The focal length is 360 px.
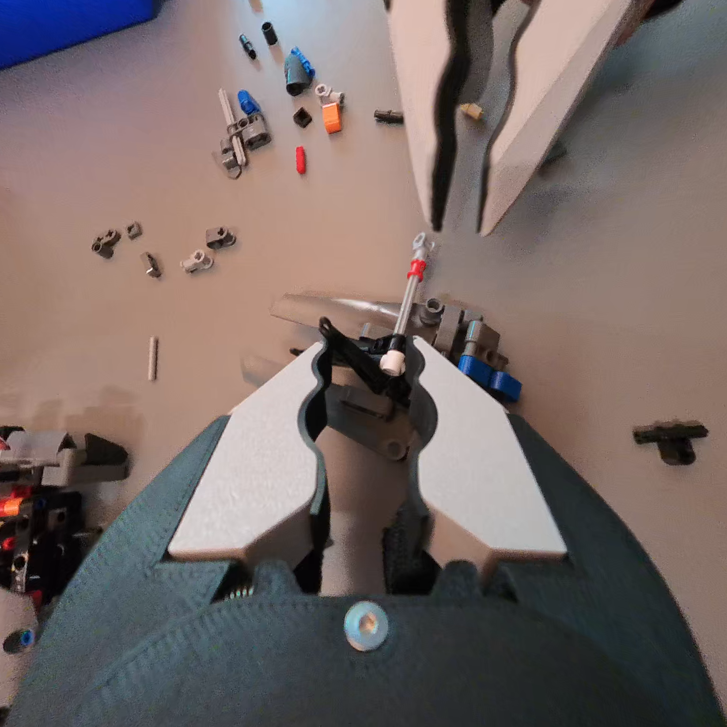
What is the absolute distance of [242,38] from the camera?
232 millimetres

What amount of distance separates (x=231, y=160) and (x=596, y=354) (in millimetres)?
217

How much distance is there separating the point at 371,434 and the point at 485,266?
0.322 feet

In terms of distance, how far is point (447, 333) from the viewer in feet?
0.493

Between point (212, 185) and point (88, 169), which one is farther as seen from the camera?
point (88, 169)

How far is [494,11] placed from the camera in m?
0.133

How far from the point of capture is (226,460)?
80 millimetres

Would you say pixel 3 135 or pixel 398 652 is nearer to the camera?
pixel 398 652

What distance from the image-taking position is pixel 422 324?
0.158 m

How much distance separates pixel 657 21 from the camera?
7.16 inches

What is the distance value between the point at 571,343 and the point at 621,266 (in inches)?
1.65

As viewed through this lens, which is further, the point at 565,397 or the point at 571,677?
the point at 565,397

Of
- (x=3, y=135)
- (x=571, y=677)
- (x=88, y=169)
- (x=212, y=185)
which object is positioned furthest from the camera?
(x=3, y=135)

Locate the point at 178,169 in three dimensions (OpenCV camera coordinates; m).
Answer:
(-0.113, -0.119, 0.227)

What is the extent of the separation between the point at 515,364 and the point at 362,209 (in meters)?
0.112

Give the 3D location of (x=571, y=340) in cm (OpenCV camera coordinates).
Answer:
(9.2, -1.0, 15.6)

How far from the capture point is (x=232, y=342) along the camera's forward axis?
0.191m

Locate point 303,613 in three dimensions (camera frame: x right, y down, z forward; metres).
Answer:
(-0.008, 0.035, 0.049)

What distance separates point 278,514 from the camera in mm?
67

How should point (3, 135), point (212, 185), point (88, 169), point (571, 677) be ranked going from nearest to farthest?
point (571, 677)
point (212, 185)
point (88, 169)
point (3, 135)

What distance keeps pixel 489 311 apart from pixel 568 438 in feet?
0.214

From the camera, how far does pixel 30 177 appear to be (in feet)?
0.829

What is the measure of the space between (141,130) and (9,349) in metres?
0.160
